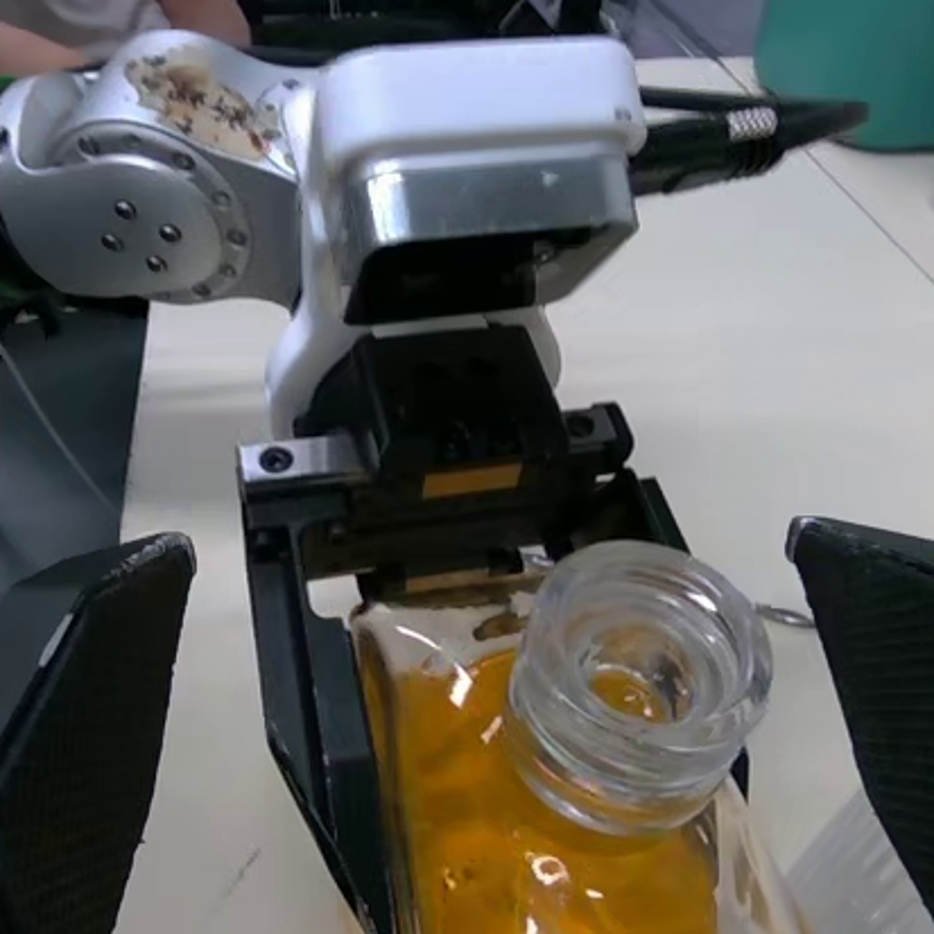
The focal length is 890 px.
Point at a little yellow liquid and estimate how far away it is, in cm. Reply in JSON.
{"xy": [561, 930], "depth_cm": 10.3}
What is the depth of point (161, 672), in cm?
9.0
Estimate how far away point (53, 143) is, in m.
0.21
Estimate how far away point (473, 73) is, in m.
0.11
